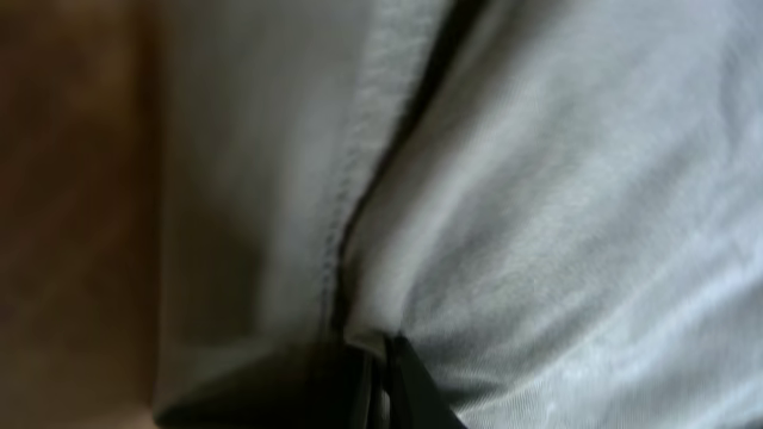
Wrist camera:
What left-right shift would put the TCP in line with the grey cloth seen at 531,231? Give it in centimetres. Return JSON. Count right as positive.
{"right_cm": 4.1}
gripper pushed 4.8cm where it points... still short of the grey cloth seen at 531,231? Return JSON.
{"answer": false}
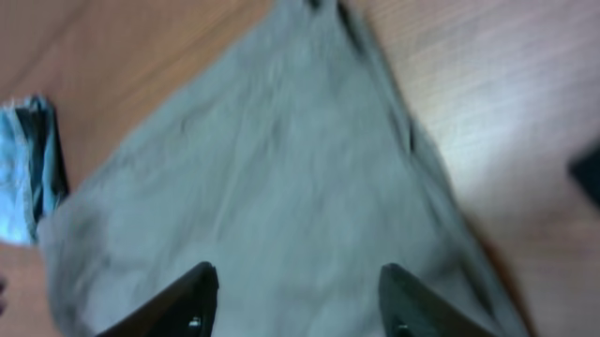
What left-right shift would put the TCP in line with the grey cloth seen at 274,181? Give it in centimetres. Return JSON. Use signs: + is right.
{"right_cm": -2.0}
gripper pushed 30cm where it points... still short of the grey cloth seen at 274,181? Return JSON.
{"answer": false}
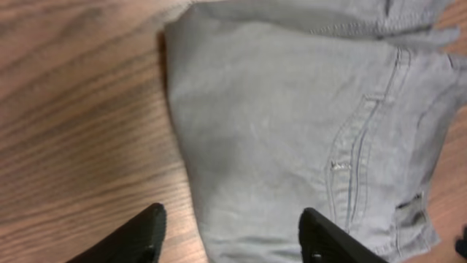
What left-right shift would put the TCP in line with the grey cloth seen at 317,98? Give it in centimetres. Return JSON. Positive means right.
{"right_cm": 7.3}
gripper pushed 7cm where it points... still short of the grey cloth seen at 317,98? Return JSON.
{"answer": true}
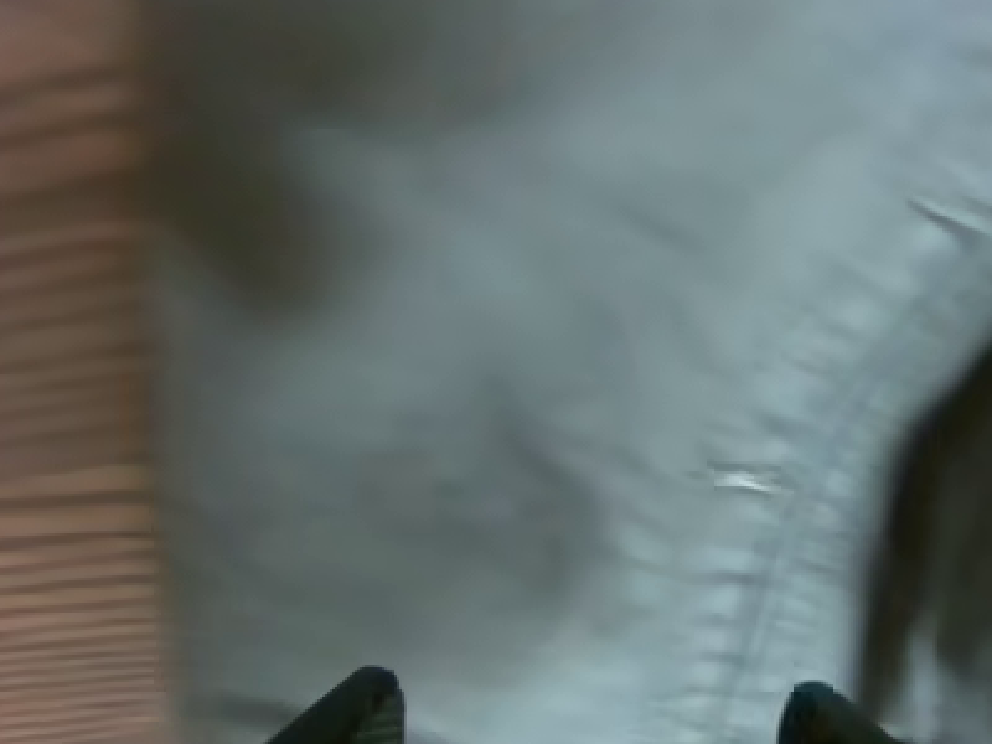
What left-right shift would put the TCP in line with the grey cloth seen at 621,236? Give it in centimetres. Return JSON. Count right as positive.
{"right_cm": 0.5}
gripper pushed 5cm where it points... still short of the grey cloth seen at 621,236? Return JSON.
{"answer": true}
